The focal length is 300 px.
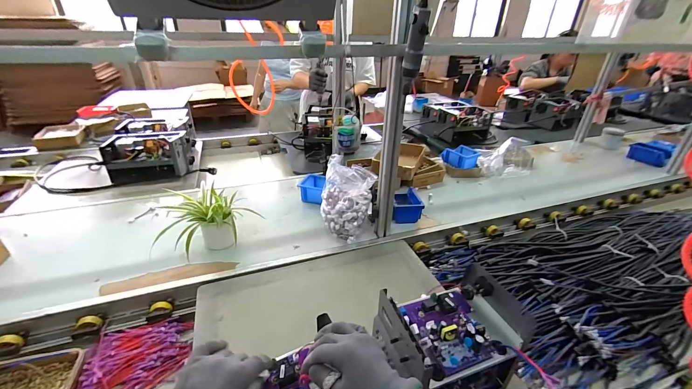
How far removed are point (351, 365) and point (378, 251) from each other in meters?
0.54

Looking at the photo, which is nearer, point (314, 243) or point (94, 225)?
point (314, 243)

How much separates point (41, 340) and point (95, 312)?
11.8 cm

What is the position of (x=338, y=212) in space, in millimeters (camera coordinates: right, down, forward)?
(-21, 54, 894)

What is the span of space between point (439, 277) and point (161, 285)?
752mm

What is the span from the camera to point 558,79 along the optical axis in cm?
207.9

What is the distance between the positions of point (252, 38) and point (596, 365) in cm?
125.0

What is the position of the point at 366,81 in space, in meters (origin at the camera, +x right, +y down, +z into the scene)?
(0.124, -0.674, 1.800)

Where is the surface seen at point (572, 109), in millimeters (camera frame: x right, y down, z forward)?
(1452, -542, 1934)

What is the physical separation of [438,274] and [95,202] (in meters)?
1.29

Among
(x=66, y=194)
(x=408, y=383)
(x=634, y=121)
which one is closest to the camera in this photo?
(x=408, y=383)

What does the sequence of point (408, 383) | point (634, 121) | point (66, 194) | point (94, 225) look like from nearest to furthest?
point (408, 383)
point (94, 225)
point (66, 194)
point (634, 121)

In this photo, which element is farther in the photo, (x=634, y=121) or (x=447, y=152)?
(x=634, y=121)

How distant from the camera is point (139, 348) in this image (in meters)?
0.67

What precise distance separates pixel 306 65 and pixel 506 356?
1.52m

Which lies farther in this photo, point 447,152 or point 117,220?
point 447,152

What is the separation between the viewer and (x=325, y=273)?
824mm

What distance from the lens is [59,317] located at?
2.365 ft

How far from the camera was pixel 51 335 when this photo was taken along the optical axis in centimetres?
70.5

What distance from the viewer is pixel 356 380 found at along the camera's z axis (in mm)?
359

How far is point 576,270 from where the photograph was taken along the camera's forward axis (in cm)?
88.8

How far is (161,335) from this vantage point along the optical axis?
2.312 ft

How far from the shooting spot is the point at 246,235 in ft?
3.08
